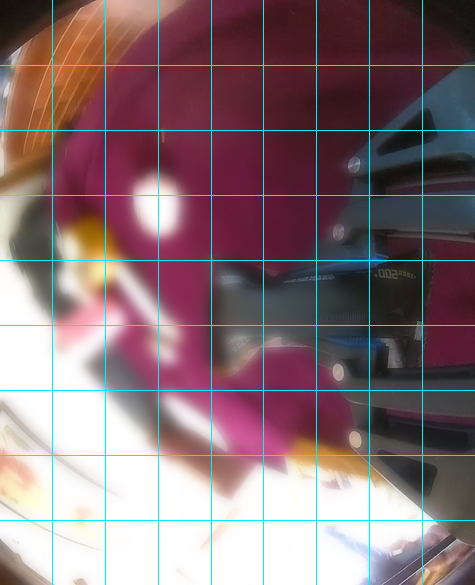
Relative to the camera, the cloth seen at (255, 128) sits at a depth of 0.111 meters.
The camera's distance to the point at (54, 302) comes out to 0.988 meters.
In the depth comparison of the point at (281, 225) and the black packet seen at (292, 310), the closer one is the black packet seen at (292, 310).
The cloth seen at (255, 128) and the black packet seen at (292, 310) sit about 0.116 meters from each other.
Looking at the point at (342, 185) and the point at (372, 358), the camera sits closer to the point at (372, 358).
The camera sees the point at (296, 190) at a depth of 0.125 meters.
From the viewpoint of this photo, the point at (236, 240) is 0.173 meters away.
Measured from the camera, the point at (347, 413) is 0.218 meters away.
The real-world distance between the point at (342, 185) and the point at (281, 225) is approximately 0.051 meters.
